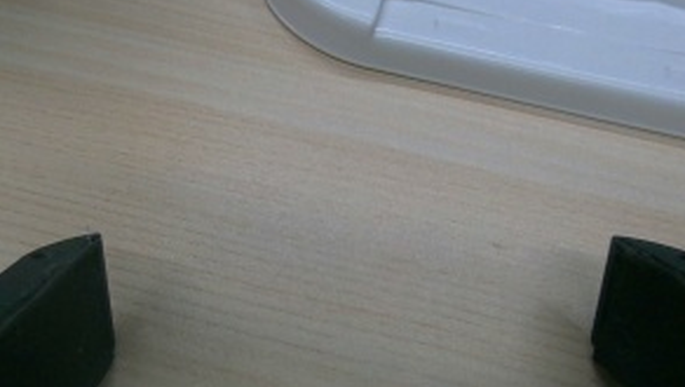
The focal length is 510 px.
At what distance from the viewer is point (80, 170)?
0.367 feet

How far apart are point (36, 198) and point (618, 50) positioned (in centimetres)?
13.8

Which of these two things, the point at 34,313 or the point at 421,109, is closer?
the point at 34,313

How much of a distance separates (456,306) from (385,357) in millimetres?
18

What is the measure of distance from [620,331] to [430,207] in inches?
1.73

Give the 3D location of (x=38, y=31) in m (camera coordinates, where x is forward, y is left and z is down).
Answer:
(0.133, 0.081, -0.043)

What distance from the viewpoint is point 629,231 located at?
0.372 feet

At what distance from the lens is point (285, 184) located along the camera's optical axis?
0.372 ft

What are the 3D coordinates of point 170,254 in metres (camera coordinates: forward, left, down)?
(0.103, 0.036, 0.013)

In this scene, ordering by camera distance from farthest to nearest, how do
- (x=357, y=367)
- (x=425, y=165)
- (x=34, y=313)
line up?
(x=425, y=165)
(x=357, y=367)
(x=34, y=313)

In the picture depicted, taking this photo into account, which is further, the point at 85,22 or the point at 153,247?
the point at 85,22

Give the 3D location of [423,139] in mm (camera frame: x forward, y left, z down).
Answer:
(122, -19, -12)

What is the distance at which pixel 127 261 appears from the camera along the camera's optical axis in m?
0.102

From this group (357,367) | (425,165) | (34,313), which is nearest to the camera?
(34,313)

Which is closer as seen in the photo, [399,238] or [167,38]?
[399,238]

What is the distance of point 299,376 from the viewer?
0.304ft

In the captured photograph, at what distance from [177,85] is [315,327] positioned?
0.070m

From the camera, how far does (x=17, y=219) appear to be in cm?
10.5

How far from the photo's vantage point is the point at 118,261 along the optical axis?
0.101 meters

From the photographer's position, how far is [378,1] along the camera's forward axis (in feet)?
0.418

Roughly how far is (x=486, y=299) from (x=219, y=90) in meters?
0.079

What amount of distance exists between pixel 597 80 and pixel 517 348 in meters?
0.065

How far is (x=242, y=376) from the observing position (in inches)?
3.61
